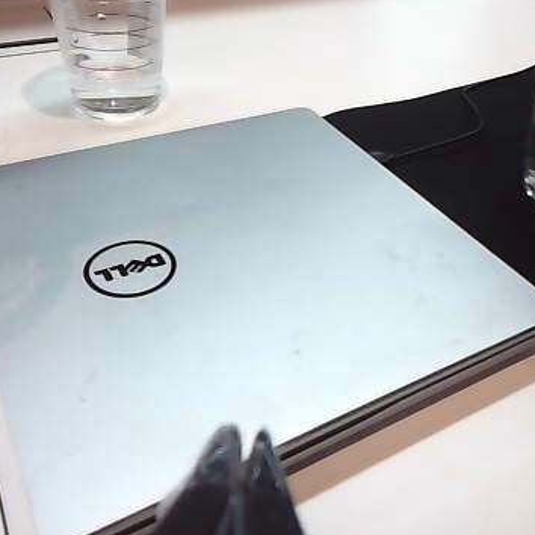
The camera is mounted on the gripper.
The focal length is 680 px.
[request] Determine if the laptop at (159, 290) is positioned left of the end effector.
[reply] yes
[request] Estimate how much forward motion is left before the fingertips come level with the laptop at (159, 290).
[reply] 17.3 centimeters ahead.
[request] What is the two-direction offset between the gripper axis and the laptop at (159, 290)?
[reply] It's 5.9 centimeters left and 10.8 centimeters down.
